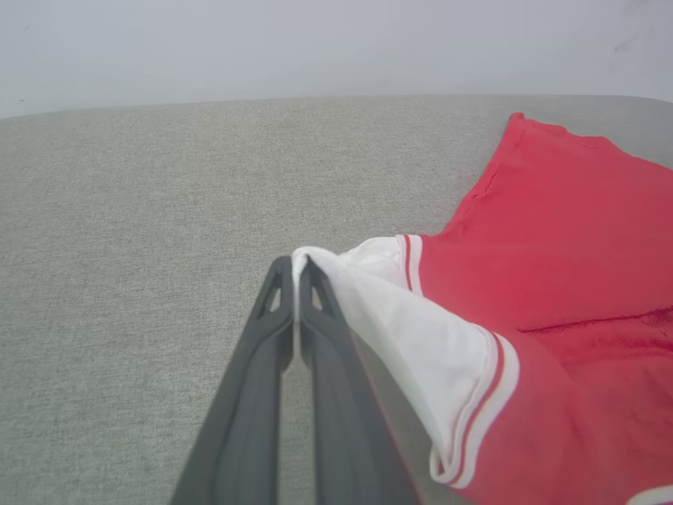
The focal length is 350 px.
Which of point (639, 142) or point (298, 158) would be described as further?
point (639, 142)

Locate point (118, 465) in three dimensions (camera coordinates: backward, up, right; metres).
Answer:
(-0.155, -0.101, -0.103)

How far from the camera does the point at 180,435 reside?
0.544 ft

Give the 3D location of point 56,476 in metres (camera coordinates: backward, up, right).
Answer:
(-0.149, -0.105, -0.130)

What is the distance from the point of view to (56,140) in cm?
32.2

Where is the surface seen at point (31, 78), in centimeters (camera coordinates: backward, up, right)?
(-49.8, 28.3, -49.6)

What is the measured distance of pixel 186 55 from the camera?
20.68 inches

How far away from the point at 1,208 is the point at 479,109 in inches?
19.52

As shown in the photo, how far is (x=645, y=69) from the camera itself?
73.5 centimetres

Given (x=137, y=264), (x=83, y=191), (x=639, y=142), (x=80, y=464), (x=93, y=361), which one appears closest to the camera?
(x=80, y=464)

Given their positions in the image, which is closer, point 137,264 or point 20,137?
point 137,264

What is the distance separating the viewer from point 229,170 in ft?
0.972

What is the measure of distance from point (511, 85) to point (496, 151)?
0.473m

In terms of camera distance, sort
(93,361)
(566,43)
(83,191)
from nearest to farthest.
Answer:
(93,361), (83,191), (566,43)

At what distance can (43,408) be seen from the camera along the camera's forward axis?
0.533ft

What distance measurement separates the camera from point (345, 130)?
365 mm

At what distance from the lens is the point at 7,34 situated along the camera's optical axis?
44.5cm

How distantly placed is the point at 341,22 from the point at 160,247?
1.642 ft

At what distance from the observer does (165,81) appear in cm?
54.8

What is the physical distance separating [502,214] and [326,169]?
150mm

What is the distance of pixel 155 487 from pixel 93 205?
0.209 m

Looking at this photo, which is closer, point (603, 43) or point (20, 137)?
point (20, 137)

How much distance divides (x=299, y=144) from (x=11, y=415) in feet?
0.956
